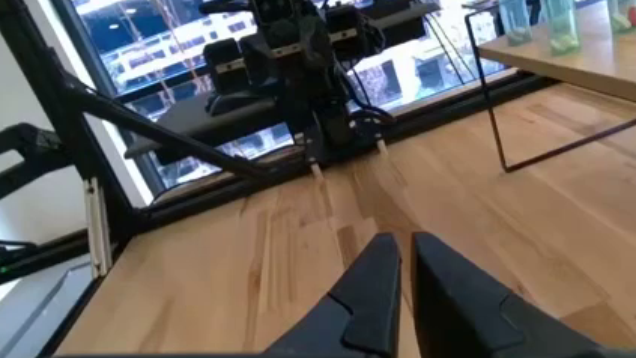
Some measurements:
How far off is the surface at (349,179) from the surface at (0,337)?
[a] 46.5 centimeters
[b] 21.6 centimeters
a
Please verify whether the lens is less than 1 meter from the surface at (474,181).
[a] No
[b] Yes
b
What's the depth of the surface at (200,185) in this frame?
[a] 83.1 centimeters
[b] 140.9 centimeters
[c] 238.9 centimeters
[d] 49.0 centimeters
a
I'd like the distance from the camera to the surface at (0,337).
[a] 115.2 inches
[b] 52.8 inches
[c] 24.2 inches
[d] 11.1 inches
c
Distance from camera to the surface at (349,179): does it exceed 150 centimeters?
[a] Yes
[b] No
b
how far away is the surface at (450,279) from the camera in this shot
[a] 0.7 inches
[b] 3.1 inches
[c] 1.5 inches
b
